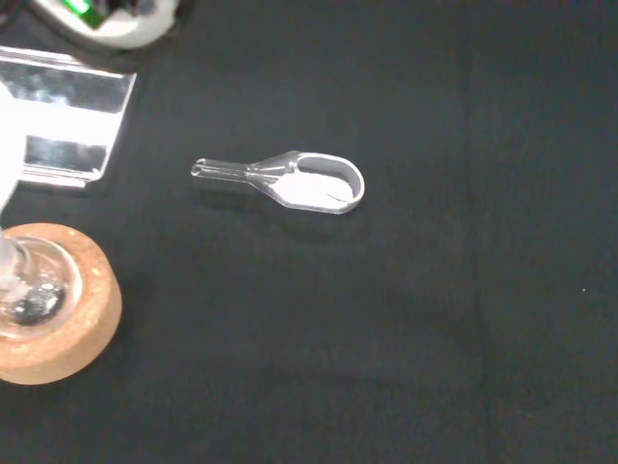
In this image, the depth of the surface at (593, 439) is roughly 31.6cm.
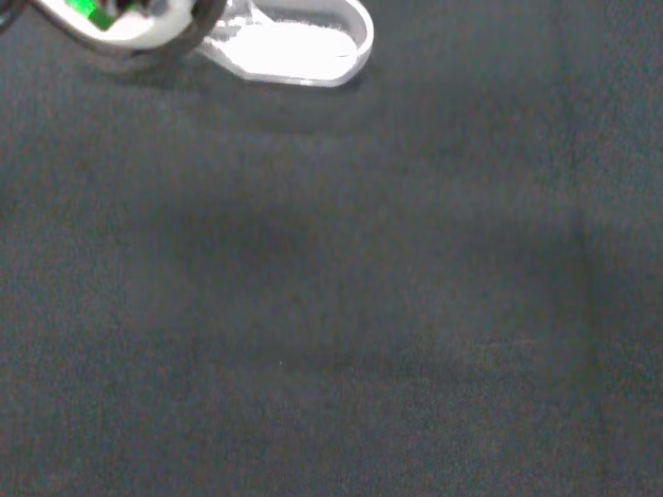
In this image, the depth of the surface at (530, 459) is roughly 18.0cm.
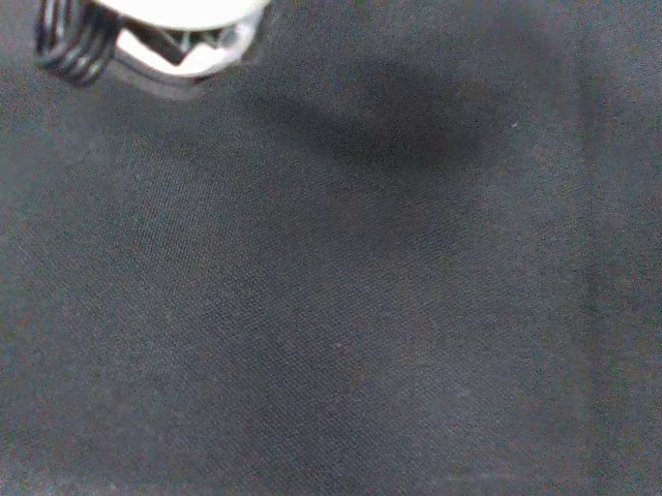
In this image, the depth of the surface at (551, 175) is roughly 16.1cm.
